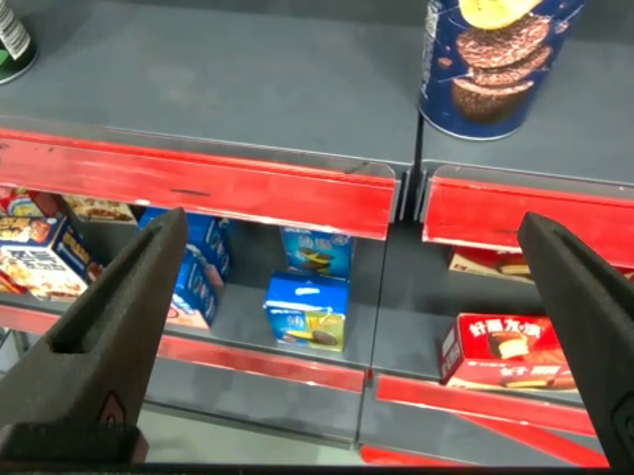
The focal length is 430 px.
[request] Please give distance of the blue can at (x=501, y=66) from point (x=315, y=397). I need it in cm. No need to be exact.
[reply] 82cm
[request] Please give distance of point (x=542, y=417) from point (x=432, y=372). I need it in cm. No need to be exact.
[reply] 16cm
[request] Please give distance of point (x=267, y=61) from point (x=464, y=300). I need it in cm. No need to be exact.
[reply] 46cm
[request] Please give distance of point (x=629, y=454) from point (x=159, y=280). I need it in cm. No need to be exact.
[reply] 10cm
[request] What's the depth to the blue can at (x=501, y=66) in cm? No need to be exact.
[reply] It's roughly 21cm from the lens.
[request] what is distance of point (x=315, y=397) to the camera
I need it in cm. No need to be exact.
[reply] Looks like 91cm.
